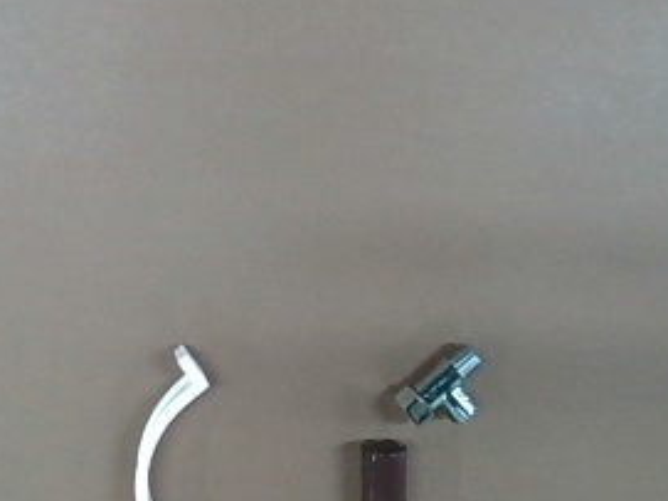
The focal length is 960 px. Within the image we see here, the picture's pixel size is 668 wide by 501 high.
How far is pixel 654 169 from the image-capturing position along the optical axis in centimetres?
65.1

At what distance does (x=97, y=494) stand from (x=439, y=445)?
0.226 meters

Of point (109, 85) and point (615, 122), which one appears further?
point (615, 122)

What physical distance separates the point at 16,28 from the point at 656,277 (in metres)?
0.447

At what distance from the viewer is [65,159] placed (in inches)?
23.05

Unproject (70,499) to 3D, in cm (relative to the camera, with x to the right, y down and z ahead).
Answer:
(-17.1, 16.1, 61.2)

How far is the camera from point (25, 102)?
0.577 m

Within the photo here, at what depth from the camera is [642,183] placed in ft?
2.136

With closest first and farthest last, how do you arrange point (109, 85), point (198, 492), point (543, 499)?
1. point (109, 85)
2. point (198, 492)
3. point (543, 499)

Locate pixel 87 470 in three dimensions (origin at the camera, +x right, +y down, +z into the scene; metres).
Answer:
(-0.160, 0.141, 0.611)

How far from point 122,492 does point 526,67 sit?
0.379 metres

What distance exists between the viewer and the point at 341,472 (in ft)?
2.097

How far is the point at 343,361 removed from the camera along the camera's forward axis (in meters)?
0.631

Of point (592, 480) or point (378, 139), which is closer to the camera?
point (378, 139)

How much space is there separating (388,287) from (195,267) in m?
0.125

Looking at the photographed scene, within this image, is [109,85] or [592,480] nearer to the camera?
[109,85]

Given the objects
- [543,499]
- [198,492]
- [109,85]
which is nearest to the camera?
[109,85]

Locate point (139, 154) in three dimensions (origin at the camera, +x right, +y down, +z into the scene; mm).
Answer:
(-123, -61, 593)

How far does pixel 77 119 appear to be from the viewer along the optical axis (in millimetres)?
584

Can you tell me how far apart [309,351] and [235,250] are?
0.082 meters

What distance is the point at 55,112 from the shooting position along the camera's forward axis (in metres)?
0.581

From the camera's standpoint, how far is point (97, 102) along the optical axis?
0.585 metres

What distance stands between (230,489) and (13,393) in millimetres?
154
